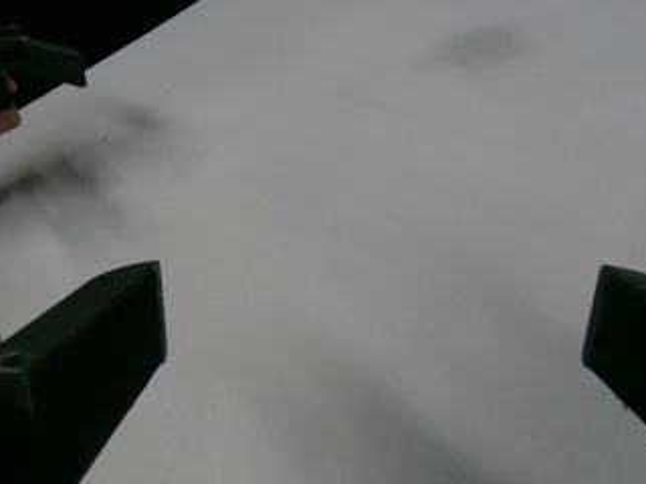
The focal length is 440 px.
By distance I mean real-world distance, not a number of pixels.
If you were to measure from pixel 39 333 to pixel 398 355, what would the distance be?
0.14 m

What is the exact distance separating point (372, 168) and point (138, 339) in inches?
7.71

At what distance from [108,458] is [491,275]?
0.599 feet

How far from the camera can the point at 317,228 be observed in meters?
0.24

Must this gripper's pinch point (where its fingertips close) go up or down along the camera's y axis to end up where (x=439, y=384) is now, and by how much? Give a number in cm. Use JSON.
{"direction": "down", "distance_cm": 4.8}

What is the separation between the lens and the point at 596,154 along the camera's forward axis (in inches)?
8.38

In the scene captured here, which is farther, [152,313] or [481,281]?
[481,281]

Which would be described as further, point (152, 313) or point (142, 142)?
point (142, 142)

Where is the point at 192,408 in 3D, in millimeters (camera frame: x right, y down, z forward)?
(-57, 73, 192)

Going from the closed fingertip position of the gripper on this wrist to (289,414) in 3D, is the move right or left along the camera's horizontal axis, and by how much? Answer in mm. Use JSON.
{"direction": "left", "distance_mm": 24}

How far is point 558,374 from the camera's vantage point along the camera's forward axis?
15.5cm

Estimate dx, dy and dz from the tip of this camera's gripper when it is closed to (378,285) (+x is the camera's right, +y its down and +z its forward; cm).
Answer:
(1.5, 1.4, 9.1)

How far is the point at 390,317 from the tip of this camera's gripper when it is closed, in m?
0.09

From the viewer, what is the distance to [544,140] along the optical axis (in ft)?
0.75

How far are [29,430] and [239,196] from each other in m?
0.23

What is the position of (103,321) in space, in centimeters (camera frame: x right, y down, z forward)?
(-3.6, 1.3, 7.2)

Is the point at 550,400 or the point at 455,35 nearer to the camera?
the point at 550,400

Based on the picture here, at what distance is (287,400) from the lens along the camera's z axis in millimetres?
181

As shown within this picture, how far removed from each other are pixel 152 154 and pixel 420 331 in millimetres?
261

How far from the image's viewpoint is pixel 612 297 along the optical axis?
0.08 m

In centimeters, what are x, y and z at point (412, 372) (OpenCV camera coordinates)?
(3.5, 5.1, 17.2)

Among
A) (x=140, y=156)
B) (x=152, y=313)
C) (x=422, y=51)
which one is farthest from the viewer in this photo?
(x=140, y=156)

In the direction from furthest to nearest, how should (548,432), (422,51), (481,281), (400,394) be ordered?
(422,51) → (481,281) → (400,394) → (548,432)

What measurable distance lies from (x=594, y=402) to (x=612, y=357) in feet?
0.26

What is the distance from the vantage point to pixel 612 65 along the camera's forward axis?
0.25 meters

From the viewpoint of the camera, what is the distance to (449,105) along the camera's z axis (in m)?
0.27

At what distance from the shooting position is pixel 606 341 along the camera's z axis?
0.09m
